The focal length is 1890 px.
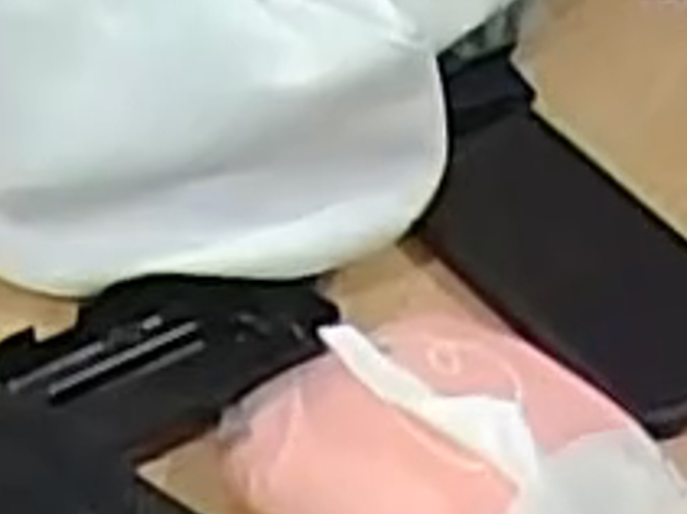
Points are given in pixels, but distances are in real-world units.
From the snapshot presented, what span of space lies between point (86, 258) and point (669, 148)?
0.754 ft

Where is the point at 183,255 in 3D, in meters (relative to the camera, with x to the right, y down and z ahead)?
(-0.051, -0.001, 0.604)

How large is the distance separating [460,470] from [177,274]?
0.407 feet

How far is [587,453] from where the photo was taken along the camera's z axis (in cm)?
53.7

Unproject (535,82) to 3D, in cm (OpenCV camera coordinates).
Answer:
(7.0, -6.4, 70.9)

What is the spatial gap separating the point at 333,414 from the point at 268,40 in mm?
112

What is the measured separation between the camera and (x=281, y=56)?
55.7 centimetres

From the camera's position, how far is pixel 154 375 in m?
0.593

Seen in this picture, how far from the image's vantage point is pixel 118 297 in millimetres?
605

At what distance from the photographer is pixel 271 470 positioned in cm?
54.5

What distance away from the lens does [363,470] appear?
0.540m

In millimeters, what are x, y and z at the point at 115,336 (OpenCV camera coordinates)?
(-72, 25, 597)

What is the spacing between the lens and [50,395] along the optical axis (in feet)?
1.904

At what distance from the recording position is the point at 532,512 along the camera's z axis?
1.701 ft

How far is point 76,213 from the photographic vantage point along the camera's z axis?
1.981 feet
